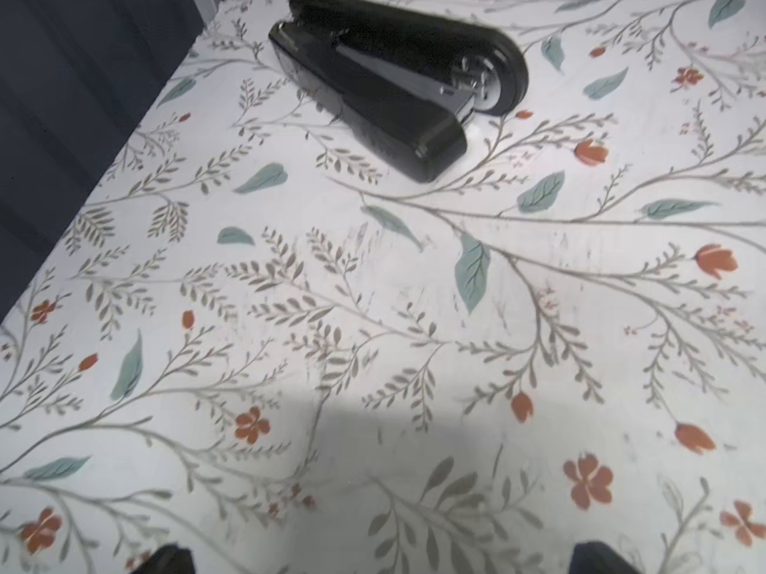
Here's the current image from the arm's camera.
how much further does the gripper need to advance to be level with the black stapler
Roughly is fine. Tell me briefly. Around 19 cm to go.
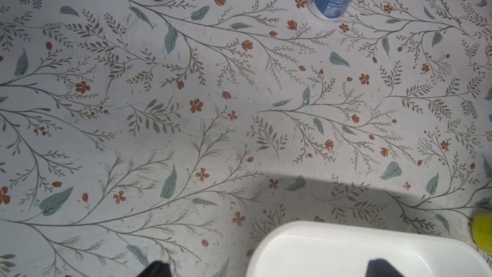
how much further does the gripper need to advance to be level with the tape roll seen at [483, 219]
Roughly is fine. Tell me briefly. Around 16 cm to go.
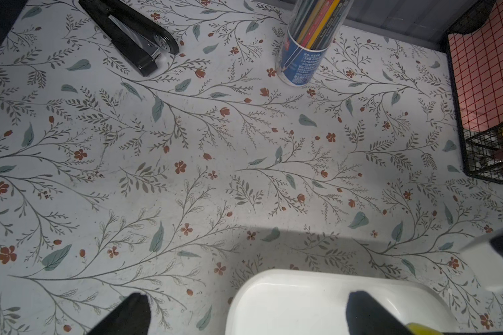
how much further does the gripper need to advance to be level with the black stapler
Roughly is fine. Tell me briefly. Around 32 cm to go.
